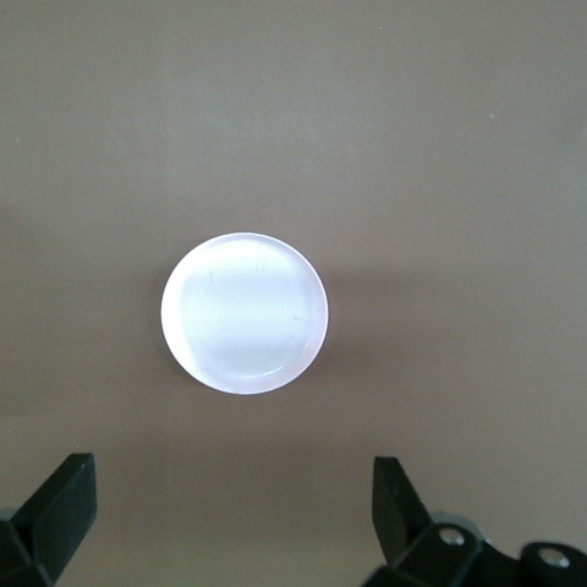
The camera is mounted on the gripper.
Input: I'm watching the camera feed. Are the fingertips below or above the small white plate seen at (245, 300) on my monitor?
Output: below
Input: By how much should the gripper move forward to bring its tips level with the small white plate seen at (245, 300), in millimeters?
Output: 380 millimeters
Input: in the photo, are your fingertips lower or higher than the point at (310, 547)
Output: higher
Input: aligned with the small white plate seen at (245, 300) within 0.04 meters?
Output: yep
